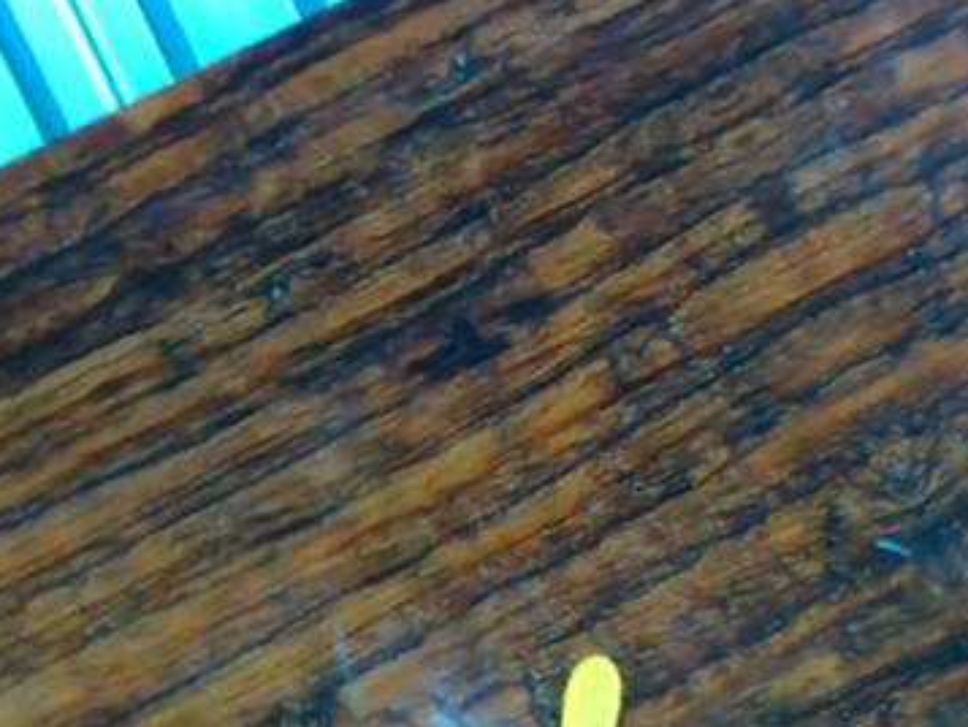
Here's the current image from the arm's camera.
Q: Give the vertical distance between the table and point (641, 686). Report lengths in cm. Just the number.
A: 0.0
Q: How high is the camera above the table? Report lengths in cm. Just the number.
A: 35.5
